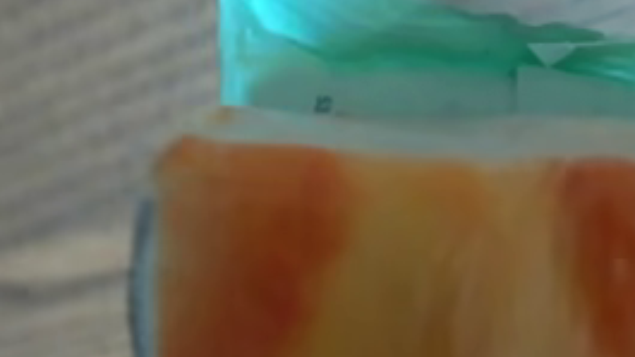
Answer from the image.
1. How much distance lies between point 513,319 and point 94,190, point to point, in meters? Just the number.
0.175
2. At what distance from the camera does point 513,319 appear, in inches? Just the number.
1.8
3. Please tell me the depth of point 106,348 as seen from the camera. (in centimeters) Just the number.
21.6
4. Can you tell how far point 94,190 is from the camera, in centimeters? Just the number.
20.9
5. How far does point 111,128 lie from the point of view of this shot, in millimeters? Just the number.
206
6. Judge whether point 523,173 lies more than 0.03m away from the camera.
Yes.
